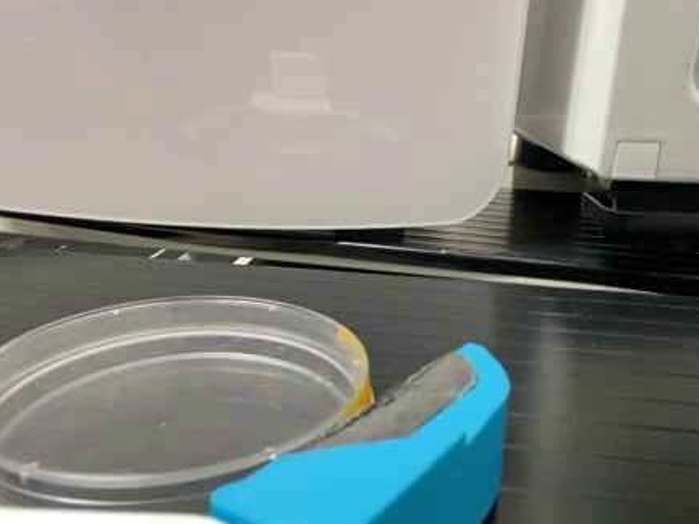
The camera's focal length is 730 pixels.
I'd like the distance from the camera to point column 33, row 29. Answer in inches. 13 inches
What's the distance from my viewpoint to point column 512, row 81? Answer in inches. 13 inches
point column 639, row 452 or point column 279, row 253 nearer to camera Point column 639, row 452
How far away from the viewer does point column 381, row 68 sit? Answer in inches. 13 inches
What's the distance to point column 499, row 59 from the camera position? Answer in inches. 13 inches
Tell me the distance from the viewpoint to point column 442, row 170. Answer in inches. 13 inches
